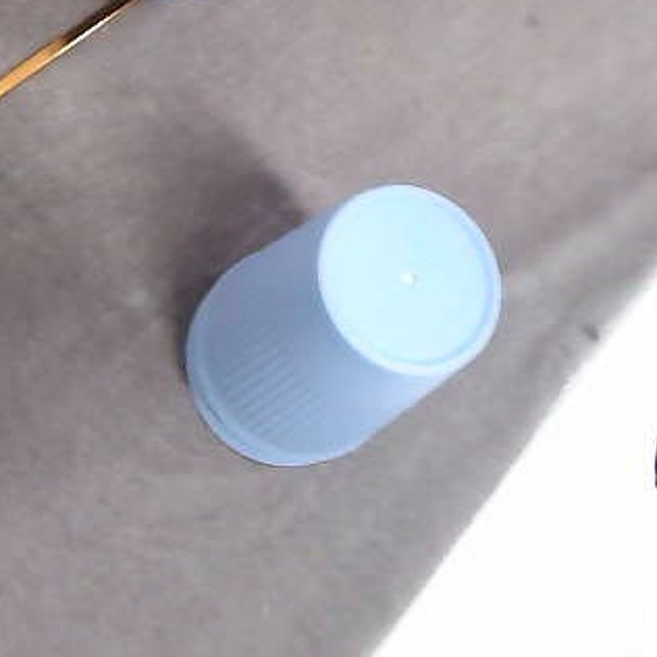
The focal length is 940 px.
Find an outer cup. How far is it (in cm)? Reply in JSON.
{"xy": [331, 329], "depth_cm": 26.1}
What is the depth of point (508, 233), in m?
0.44
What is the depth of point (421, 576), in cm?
37.4
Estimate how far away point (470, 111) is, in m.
0.45
